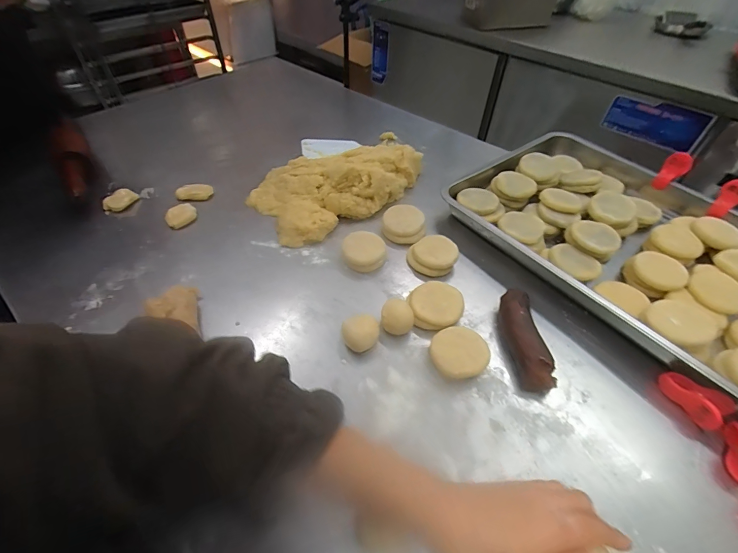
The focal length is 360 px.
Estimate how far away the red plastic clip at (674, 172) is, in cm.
58.3
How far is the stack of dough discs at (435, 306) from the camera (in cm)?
44.7
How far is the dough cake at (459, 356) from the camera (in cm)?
40.8
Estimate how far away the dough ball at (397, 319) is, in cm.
43.6
